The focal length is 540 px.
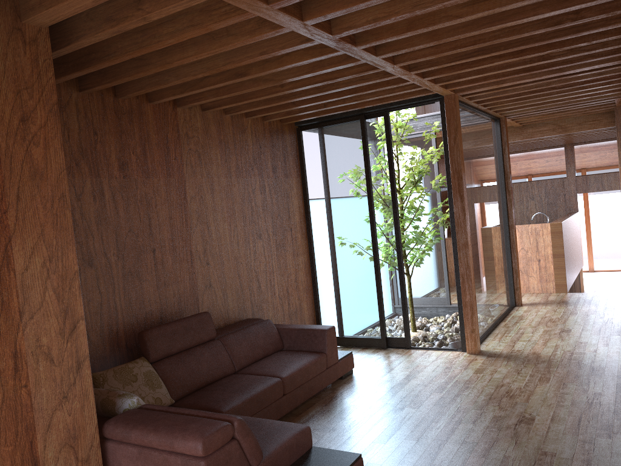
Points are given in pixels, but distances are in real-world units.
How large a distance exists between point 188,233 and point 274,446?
78.5 inches

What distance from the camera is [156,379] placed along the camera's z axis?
10.8 feet

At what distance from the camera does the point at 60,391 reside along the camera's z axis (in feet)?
7.33

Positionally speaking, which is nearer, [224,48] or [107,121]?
[224,48]

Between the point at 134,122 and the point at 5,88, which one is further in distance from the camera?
the point at 134,122

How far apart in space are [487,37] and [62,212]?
251 centimetres

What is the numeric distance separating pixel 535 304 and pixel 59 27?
19.3 feet

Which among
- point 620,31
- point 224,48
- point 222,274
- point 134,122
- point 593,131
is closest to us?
point 224,48

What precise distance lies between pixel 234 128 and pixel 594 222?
905 centimetres

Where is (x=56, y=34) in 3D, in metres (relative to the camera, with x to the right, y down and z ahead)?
(-1.25, -0.96, 2.56)

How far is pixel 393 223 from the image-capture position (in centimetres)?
514

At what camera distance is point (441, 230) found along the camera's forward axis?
697 cm

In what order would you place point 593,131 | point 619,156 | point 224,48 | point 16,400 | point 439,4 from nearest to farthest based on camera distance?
point 16,400
point 439,4
point 224,48
point 619,156
point 593,131

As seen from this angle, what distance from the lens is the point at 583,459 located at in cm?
277

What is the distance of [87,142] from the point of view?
3.39m

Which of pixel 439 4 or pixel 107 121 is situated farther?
pixel 107 121

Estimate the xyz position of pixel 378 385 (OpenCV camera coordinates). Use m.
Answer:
(0.47, 1.17, 4.21)

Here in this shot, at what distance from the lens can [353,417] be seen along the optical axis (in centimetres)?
363

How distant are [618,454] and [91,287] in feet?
10.2

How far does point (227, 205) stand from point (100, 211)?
124cm

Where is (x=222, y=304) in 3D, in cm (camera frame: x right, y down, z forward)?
(-79, 55, 437)

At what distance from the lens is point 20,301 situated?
2112 mm

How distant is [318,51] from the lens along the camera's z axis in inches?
123
